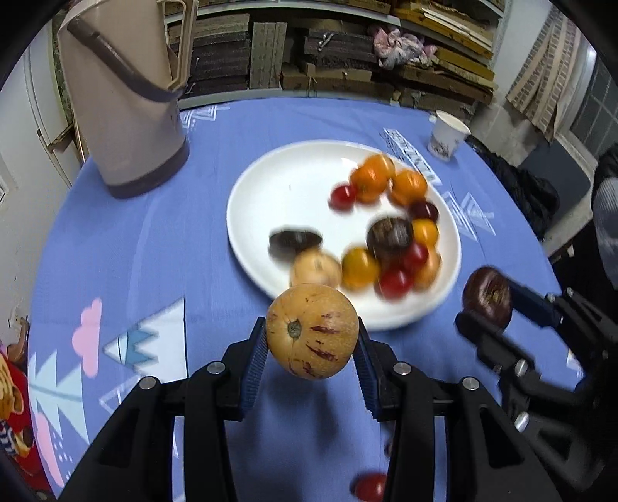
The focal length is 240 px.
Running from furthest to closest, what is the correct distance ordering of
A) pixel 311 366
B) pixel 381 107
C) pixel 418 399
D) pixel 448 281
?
pixel 381 107 > pixel 448 281 > pixel 311 366 > pixel 418 399

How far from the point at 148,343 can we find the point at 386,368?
8.32 inches

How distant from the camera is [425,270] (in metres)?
0.198

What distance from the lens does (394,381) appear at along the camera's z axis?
73 millimetres

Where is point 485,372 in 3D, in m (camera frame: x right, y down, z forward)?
(0.195, 0.122, 0.190)

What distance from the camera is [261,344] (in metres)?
0.104

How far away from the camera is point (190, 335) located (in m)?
0.190

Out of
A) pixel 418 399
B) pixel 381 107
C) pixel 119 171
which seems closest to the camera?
pixel 418 399

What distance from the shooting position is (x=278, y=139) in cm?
35.4

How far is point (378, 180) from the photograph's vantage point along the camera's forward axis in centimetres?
25.8

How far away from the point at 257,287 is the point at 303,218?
0.095 m

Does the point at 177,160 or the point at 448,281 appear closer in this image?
the point at 448,281

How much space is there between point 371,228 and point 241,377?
15.1cm

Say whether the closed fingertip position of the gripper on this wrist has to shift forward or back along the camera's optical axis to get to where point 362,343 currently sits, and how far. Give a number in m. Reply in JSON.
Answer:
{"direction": "back", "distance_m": 0.032}

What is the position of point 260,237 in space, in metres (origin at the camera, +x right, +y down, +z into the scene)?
(-0.050, -0.026, 0.238)

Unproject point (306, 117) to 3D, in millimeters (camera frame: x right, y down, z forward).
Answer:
(-7, -282, 400)

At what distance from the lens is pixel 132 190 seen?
0.860ft

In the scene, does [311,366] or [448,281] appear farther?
[448,281]

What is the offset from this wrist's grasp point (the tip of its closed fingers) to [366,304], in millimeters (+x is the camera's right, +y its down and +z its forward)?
(53, 4, 83)

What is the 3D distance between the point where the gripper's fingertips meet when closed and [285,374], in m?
0.082

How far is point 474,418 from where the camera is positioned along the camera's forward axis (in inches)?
1.87

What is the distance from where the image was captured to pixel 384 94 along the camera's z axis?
1.060 meters

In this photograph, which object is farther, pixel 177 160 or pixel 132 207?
pixel 177 160

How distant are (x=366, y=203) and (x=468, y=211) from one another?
0.188 m

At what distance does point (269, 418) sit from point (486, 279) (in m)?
0.188

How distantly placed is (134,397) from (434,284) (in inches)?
9.72

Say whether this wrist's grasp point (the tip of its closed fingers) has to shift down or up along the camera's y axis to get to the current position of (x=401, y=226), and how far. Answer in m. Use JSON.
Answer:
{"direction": "up", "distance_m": 0.064}
